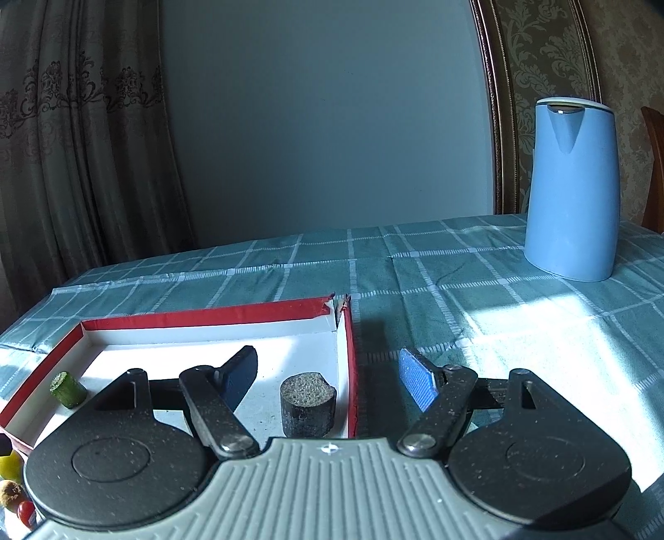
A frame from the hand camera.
Seen from the camera, which is farther off, the point at <587, 371> or the point at <153, 107>? Use a full sentence. Comparing the point at <153, 107> and the point at <587, 371>, the more distant object is the point at <153, 107>.
how far away is the point at <561, 113> from the camera in this shot
Use millimeters. Use a full sentence. The point at <561, 113> has a depth from the camera of 245 millimeters.
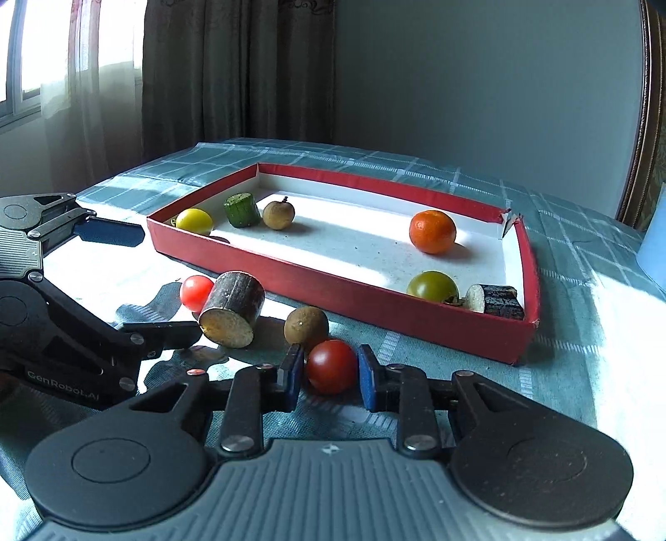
Seen from the camera, which is farther off, the point at <390, 136> or the point at <178, 252>? Use a full sentence. Comparing the point at <178, 252> and the point at <390, 136>, the more distant object is the point at <390, 136>.
how far away is the point at <256, 85> from the camera in this shot
Use millimeters. Use a full sentence. The point at <256, 85> has a depth from the camera of 931 millimeters.
